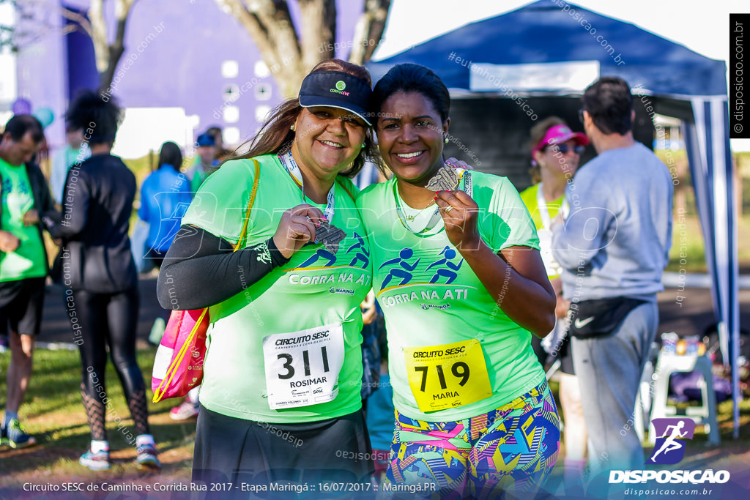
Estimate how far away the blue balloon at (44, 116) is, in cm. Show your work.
Opposite edges: (37, 107), (51, 123)
Physical span ~ 21.7 cm
Span in pixels = sqrt((51 - 37)**2 + (123 - 107)**2) = 21 px
Focal length ~ 710 px
Depth = focal length * physical span / span in pixels = 710 * 21.7 / 21 = 733.7 cm
